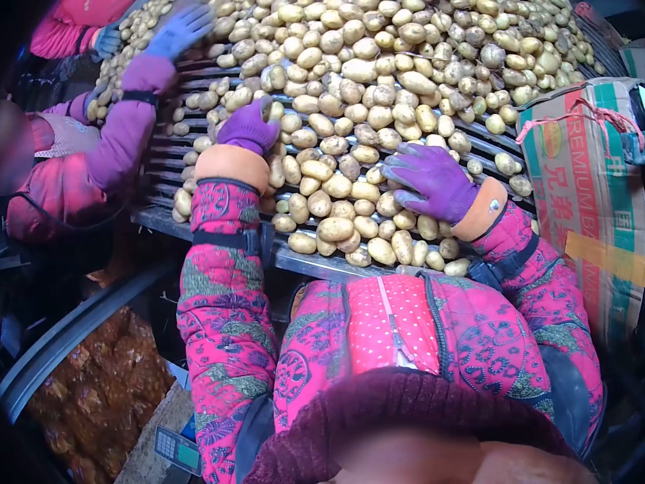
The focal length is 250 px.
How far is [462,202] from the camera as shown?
11.39 inches

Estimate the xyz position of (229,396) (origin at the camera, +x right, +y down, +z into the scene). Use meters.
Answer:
(-0.093, 0.146, 0.193)

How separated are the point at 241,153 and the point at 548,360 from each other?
403 millimetres

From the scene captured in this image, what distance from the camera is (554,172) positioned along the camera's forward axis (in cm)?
24.2

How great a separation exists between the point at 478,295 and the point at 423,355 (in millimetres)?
102

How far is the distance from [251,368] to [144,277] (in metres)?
0.91

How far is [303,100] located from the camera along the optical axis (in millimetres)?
371

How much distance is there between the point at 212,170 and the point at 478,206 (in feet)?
1.11

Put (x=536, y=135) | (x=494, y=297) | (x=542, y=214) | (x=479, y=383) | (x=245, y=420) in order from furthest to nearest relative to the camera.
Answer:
(x=542, y=214) > (x=536, y=135) > (x=494, y=297) > (x=245, y=420) > (x=479, y=383)

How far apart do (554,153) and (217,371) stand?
20.57 inches

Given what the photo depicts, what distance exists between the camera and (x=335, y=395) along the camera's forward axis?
120 mm

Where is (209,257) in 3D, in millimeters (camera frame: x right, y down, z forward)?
(-134, 18, 273)

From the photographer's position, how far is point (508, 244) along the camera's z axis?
0.857 feet

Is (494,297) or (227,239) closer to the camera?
(494,297)

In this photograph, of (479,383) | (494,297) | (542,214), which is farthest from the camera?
(542,214)

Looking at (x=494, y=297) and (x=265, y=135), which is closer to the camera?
(x=494, y=297)

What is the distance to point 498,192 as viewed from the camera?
26.2cm

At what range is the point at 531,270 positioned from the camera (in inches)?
9.85

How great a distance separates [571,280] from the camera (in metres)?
0.21

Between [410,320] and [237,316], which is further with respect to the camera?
[237,316]

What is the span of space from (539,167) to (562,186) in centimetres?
7.1

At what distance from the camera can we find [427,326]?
20.9 centimetres

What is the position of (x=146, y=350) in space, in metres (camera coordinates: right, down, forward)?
(-1.344, 0.789, 1.385)
